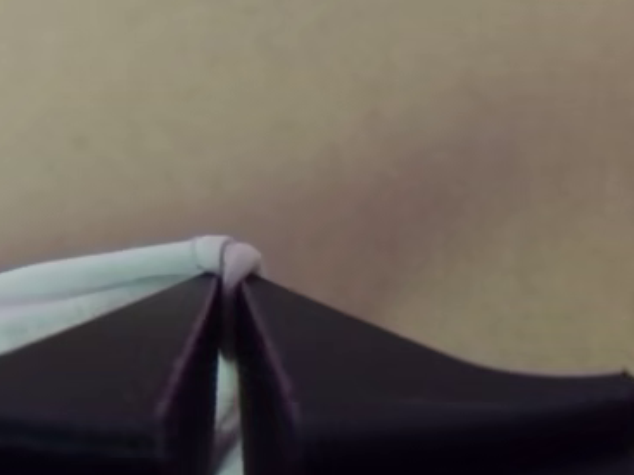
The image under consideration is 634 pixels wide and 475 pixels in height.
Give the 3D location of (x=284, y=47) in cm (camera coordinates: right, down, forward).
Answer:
(-1.4, -8.3, 25.2)

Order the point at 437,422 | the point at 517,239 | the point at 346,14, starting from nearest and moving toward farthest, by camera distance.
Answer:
the point at 437,422
the point at 517,239
the point at 346,14

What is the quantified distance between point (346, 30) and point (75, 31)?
0.443ft

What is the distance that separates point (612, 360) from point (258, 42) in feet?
0.649

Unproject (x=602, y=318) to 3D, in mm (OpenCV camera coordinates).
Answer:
(103, 33, 197)

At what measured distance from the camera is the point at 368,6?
0.852ft

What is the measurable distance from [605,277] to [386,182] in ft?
0.303

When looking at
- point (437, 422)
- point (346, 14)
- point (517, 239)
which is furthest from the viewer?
point (346, 14)

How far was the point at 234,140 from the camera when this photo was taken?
23.5 cm

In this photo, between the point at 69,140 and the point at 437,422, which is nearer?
the point at 437,422

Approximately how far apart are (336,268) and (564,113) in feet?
0.381

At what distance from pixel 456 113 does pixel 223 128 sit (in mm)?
96

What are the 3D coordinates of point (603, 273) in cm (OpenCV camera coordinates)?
(10.7, 1.7, 20.3)

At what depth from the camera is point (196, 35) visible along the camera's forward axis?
0.259 meters

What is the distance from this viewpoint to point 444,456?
4.2 centimetres

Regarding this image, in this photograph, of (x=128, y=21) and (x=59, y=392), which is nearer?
(x=59, y=392)

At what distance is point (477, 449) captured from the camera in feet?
0.138

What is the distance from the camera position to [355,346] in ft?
0.226

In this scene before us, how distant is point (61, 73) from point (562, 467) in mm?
271

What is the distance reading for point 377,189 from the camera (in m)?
0.223

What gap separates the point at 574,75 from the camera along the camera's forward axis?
0.238 meters

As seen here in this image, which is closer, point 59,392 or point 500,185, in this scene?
point 59,392

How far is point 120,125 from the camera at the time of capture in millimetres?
241
